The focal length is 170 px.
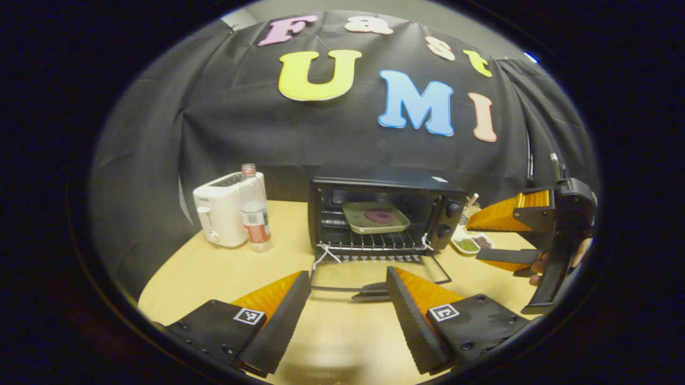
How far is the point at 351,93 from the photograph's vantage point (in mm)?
560

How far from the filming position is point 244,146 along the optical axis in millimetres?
604

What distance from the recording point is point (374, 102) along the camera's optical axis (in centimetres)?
57.5

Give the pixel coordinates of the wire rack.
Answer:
[369, 243]

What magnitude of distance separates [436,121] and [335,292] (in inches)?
30.56

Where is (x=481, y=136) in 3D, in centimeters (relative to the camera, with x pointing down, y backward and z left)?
(-33.6, -59.1, -69.7)

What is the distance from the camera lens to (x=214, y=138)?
56.4 cm

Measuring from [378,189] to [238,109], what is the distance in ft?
2.230

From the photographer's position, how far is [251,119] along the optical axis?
22.24 inches

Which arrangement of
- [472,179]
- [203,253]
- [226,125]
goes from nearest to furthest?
[203,253], [226,125], [472,179]

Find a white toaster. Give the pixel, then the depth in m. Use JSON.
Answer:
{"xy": [222, 214], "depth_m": 0.336}

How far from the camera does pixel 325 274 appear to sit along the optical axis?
0.335 meters

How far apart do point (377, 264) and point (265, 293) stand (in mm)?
324

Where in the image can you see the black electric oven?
[382, 214]

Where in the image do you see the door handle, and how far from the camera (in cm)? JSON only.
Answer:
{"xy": [372, 291], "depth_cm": 25.7}

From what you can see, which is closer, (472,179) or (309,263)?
(309,263)

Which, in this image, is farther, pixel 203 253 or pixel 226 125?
pixel 226 125

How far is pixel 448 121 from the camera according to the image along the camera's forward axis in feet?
1.925

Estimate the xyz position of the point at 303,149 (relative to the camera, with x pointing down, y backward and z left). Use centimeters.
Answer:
(-20.4, -63.5, 15.2)

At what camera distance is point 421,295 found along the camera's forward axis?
8.6 cm

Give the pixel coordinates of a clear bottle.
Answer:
[254,211]

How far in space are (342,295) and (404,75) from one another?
89.4 cm
